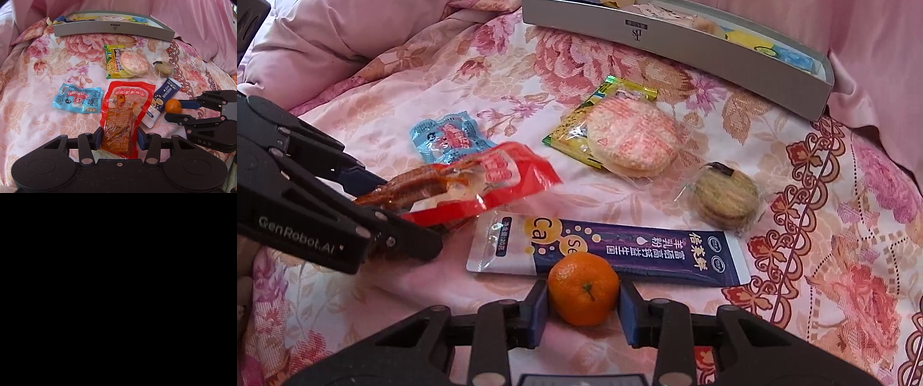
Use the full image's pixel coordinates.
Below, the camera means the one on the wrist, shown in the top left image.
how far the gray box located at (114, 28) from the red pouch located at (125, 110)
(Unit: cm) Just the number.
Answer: 22.5
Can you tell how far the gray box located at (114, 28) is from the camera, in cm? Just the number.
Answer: 23.7
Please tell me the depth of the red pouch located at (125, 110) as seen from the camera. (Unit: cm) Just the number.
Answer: 13.0
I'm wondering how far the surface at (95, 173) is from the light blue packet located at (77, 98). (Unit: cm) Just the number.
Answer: 15.9
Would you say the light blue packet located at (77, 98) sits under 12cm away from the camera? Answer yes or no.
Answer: No.
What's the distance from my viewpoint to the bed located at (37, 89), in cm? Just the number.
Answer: 19.1
